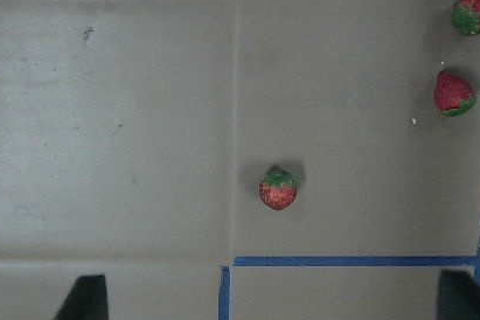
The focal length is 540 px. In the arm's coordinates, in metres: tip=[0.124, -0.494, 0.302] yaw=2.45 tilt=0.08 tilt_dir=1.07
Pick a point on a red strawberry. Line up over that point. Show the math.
Red strawberry: at (453, 92)
Where the gripper would land: (238, 96)
Gap right in the picture ≈ 0.174 m
Gap up in the picture ≈ 0.005 m
Picture right, in the arm's axes = (cos(yaw), sin(yaw)) = (cos(2.45), sin(2.45)) = (-0.770, 0.638)
Picture up, in the arm's axes = (-sin(yaw), cos(yaw)) = (-0.638, -0.770)
Move = gap right × picture right + gap up × picture up = 0.174 × (-0.770, 0.638) + 0.005 × (-0.638, -0.770) = (-0.137, 0.107) m
New position = tip + move = (0.124, -0.494) + (-0.137, 0.107) = (-0.013, -0.387) m
Length of the move = √((-0.137)² + 0.107²) = 0.174 m
Lined up before moving (within 0.02 m)? 0.174 ≥ 0.02, so no
